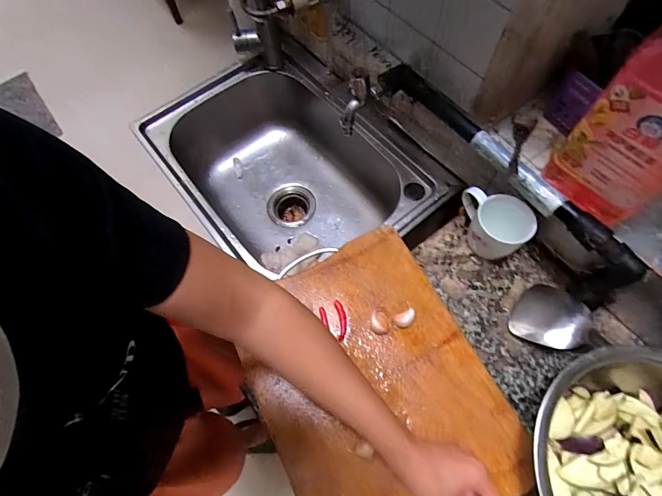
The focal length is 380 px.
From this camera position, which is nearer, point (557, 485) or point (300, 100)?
point (557, 485)

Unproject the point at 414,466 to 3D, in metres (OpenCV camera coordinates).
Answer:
(0.077, 0.203, 0.349)

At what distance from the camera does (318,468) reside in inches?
18.75

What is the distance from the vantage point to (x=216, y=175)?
0.89m

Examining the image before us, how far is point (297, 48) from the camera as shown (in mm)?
808

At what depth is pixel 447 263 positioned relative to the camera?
591mm

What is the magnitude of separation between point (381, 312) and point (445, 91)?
33.6cm

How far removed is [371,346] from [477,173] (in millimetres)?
323

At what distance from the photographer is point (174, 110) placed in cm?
75.0

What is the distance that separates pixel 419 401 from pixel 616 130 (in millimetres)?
387

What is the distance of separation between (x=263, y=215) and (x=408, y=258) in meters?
0.40

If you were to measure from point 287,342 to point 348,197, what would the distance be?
0.55m

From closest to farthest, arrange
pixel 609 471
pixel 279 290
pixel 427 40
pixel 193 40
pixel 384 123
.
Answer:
pixel 279 290 < pixel 609 471 < pixel 427 40 < pixel 384 123 < pixel 193 40

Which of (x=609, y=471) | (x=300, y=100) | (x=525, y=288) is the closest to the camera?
(x=609, y=471)

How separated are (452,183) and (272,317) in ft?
1.44

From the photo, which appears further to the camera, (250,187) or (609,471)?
(250,187)

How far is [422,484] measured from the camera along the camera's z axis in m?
0.35

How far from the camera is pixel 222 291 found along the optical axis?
0.31 m

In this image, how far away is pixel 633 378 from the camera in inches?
18.83

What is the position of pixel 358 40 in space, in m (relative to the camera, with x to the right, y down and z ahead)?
(0.046, -0.348, 0.630)

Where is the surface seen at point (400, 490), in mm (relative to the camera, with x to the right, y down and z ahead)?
(83, 291, 452)

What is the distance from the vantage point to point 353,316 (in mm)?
549
